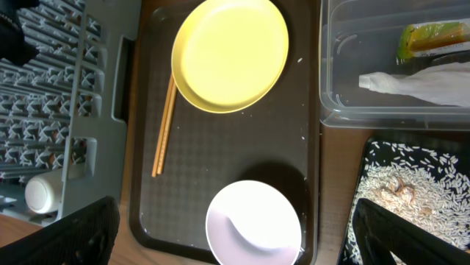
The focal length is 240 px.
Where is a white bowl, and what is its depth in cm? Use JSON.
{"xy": [253, 232], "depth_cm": 32.3}
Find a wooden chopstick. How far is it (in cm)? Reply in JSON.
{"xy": [162, 143], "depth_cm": 39.3}
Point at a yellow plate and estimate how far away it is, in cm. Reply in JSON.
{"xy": [230, 48], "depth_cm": 36.5}
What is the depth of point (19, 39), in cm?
24.3
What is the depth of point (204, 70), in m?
0.38
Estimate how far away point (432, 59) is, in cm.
25.9
